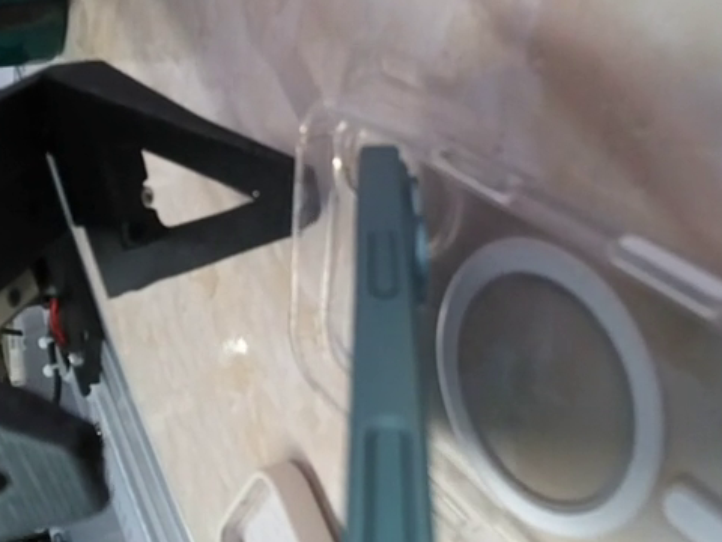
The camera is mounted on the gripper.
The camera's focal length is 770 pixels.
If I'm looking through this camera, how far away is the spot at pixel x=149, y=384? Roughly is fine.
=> 37 cm
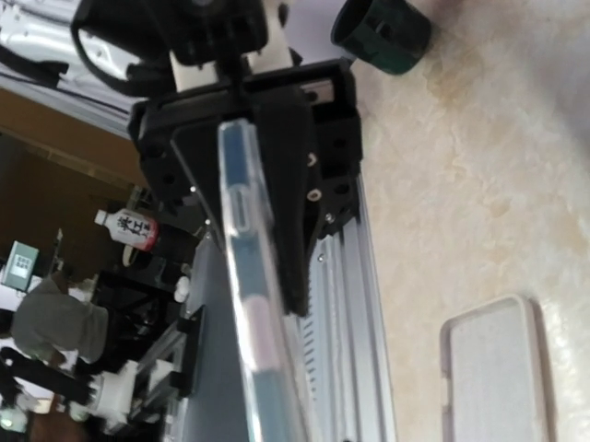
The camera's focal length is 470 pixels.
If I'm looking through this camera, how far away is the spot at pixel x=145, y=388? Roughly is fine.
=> 94 cm
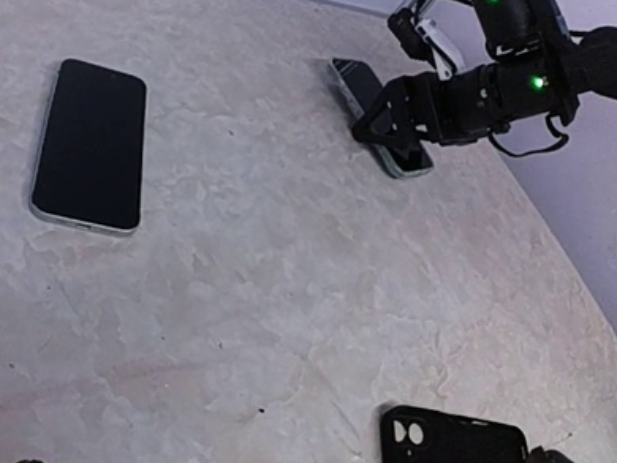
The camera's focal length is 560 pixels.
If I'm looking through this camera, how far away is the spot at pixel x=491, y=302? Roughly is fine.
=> 53 cm
